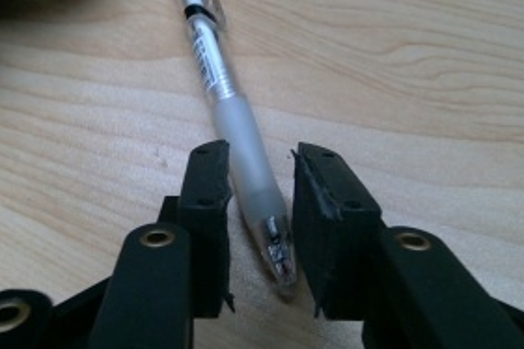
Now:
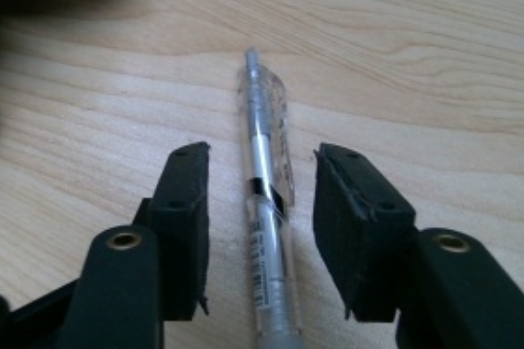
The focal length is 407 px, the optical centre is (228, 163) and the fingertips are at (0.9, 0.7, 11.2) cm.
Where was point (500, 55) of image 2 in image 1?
[508, 54]
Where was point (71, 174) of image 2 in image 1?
[24, 191]
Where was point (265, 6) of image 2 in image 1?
[246, 5]
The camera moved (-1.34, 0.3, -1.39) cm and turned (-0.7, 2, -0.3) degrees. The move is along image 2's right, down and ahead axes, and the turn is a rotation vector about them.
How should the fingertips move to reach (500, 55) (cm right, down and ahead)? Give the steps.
In image 1: (508, 54)
Lens distortion: small
Without the rotation = (508, 54) rotated by (0.7, -2, 0.3) degrees = (489, 53)
Disparity in x = 489 - 500 = -11 px
Pixels from centre = 489 - 228 = 261 px
Depth = (focal length * move right - pixels from centre * move ahead) / disparity = (407 * (-1.34) - 261 * (-1.39)) / (-11) = (-545.38 - (-362.79)) / (-11) = -182.59 / (-11) = 16.6 cm
Right of the camera ≈ 11.3 cm
Down from the camera ≈ -4.5 cm
Offset = (right, down, depth) - fingertips = (11.3, -4.5, 16.6) - (0.9, 0.7, 11.2) = (10.4, -5.2, 5.4) cm
Would closing now pinch that exact spot? no
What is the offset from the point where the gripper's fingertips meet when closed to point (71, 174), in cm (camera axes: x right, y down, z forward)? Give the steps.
In image 1: (24, 191)
Lens distortion: small
Without the rotation = (24, 191) rotated by (0.7, -2, 0.3) degrees = (6, 185)
Disparity in x = 6 - 71 = -65 px
Pixels from centre = 6 - 228 = -222 px
Depth = (focal length * move right - pixels from centre * move ahead) / disparity = (407 * (-1.34) - (-222) * (-1.39)) / (-65) = (-545.38 - 308.58) / (-65) = -853.96 / (-65) = 13.1 cm
Right of the camera = (x - centre x) * depth / focal length = (71 - 228) * 13.1 / 407 = -5.1 cm
Down from the camera = (y - centre y) * depth / focal length = (174 - 163) * 13.1 / 407 = 0.4 cm
Offset = (right, down, depth) - fingertips = (-5.1, 0.4, 13.1) - (0.9, 0.7, 11.2) = (-6.0, -0.3, 1.9) cm
Would closing now pinch that exact spot? no
